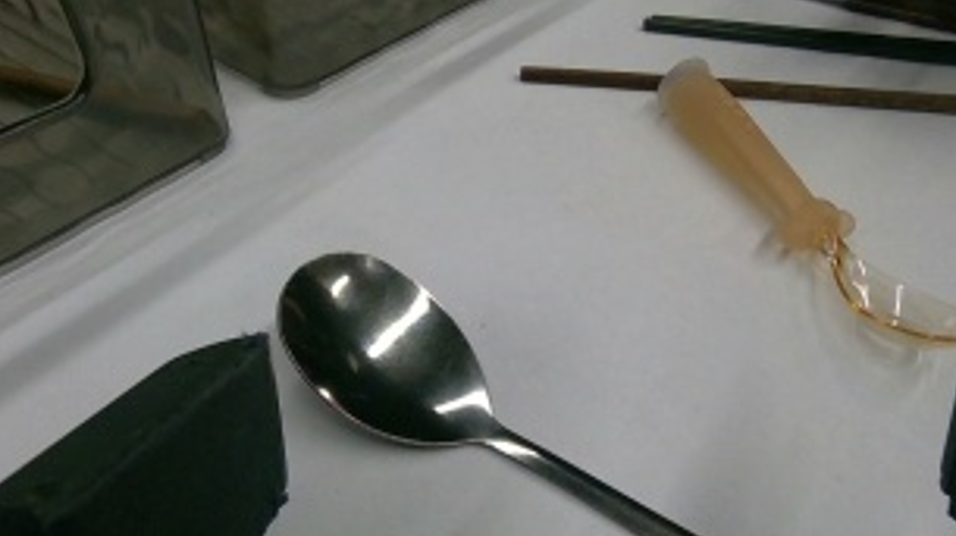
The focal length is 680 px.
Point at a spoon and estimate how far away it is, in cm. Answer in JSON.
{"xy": [709, 117], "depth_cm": 22.4}
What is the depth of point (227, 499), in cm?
7.0
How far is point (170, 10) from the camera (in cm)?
16.3
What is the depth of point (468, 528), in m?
0.136
